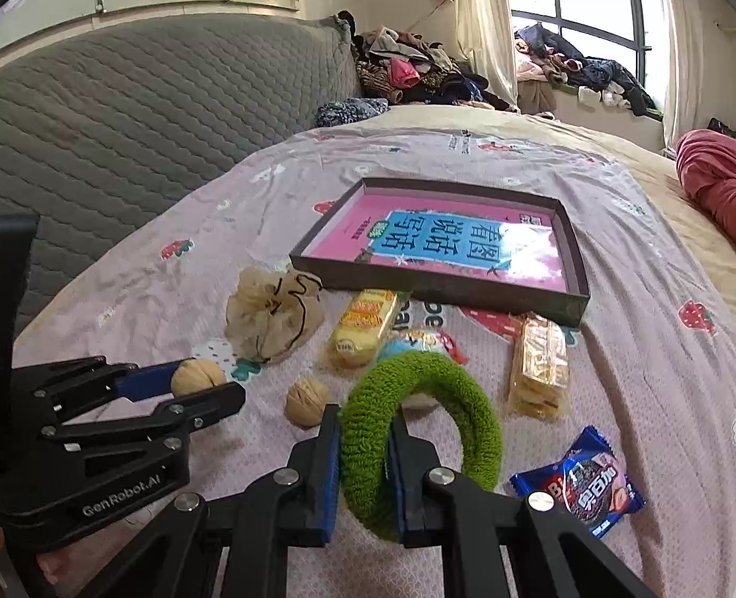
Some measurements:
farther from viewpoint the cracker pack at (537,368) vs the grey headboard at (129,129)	the grey headboard
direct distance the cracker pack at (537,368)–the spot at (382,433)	0.14 metres
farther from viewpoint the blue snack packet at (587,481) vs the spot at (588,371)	the spot at (588,371)
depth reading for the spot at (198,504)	0.06 metres
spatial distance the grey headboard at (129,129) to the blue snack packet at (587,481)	0.92 metres
